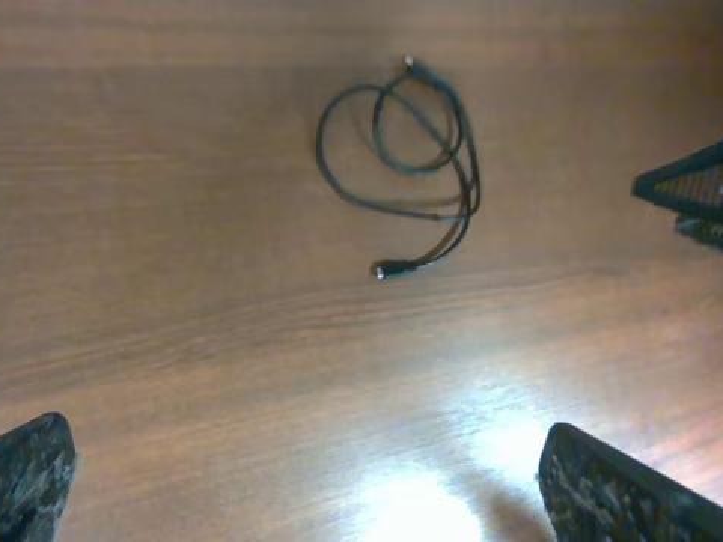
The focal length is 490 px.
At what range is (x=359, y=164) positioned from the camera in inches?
20.11

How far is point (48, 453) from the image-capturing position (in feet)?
0.265

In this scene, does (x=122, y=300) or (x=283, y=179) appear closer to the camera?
(x=122, y=300)

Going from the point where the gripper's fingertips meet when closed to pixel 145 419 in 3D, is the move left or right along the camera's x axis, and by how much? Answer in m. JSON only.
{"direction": "left", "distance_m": 0.178}

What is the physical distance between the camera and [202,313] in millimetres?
434

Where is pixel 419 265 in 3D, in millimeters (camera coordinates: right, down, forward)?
(60, -6, 528)

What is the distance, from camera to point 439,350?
533 millimetres

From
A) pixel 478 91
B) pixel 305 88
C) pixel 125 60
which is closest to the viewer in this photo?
pixel 125 60

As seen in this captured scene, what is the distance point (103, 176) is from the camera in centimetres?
40.8

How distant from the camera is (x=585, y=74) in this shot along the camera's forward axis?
65.5cm

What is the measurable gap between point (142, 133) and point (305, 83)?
0.169m

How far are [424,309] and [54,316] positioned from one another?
0.351 m

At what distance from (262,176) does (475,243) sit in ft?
0.817

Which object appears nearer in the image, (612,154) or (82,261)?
(82,261)

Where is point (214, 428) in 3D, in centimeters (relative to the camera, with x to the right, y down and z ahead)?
(-13.3, 14.2, 43.1)

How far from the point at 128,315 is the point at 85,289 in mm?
42

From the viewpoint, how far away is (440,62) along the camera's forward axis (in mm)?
563

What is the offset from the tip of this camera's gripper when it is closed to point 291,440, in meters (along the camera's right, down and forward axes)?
(-0.057, 0.127, 0.364)

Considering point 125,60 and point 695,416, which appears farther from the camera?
point 695,416

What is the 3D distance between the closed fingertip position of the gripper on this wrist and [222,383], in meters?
0.368

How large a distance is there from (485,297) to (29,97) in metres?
0.488

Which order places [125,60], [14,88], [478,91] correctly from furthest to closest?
[478,91] > [125,60] > [14,88]

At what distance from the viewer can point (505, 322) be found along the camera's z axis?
0.571m

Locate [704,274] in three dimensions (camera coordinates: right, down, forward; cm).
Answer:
(47.3, 0.5, 71.8)

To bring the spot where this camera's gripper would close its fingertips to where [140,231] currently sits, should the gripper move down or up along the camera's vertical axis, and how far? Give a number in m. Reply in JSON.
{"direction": "up", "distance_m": 0.069}

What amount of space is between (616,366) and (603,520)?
62.3cm

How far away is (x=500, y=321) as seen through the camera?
569mm
